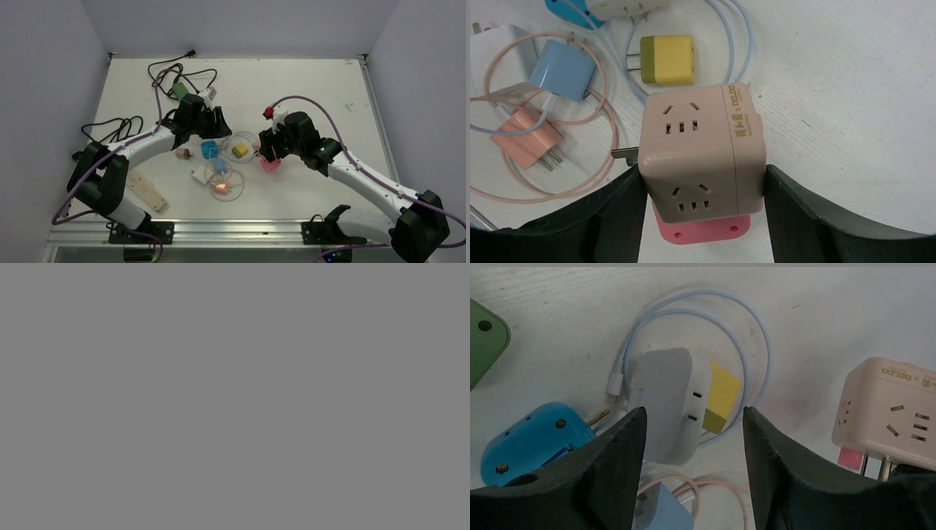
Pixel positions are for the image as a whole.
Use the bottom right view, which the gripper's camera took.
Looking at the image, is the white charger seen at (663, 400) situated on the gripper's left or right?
left
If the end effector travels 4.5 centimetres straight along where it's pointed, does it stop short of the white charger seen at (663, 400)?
no
